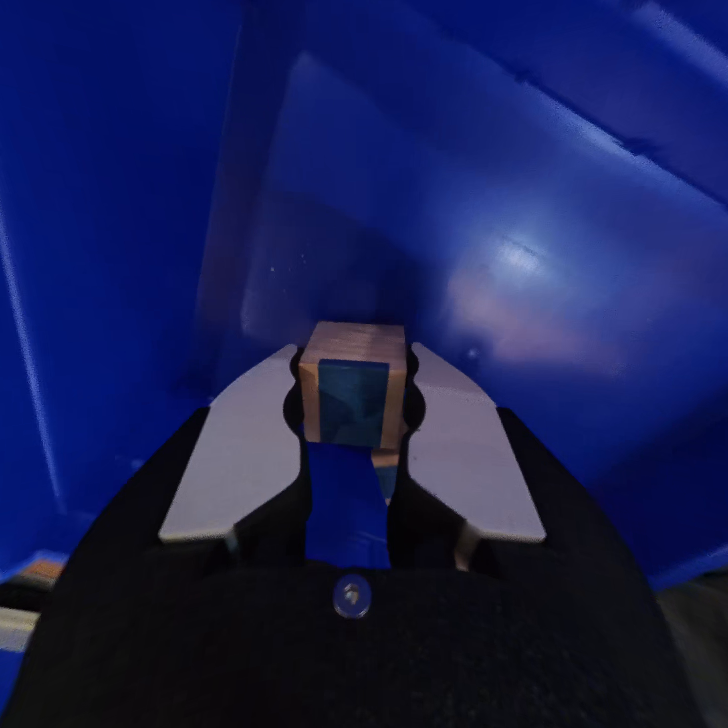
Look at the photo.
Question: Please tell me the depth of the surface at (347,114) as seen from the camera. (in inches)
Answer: Approx. 4.4 inches

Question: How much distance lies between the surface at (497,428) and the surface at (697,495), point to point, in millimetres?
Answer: Approx. 162 millimetres

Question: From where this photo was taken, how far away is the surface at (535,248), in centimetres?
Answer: Approx. 13.1 centimetres

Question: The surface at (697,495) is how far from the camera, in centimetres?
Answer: Approx. 16.4 centimetres

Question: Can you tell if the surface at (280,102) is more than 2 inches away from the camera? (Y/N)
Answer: Y

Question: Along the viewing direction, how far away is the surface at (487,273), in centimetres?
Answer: Approx. 13.8 centimetres

